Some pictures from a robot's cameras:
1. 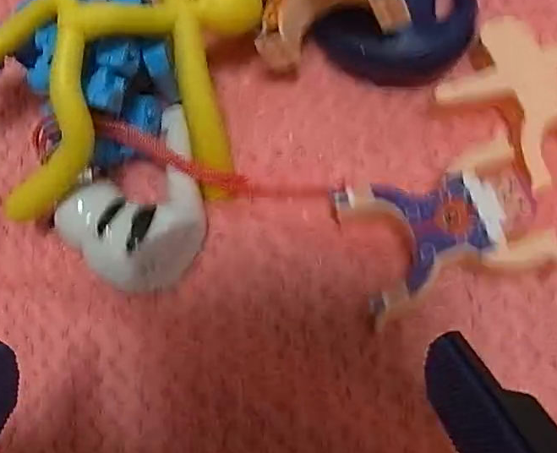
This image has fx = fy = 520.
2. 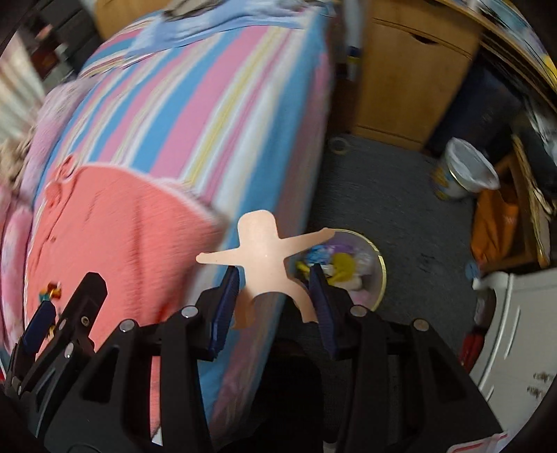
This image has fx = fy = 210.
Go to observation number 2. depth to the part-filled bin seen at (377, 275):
49 cm
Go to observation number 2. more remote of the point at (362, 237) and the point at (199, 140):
the point at (362, 237)
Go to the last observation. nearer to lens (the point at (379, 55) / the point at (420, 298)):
the point at (379, 55)
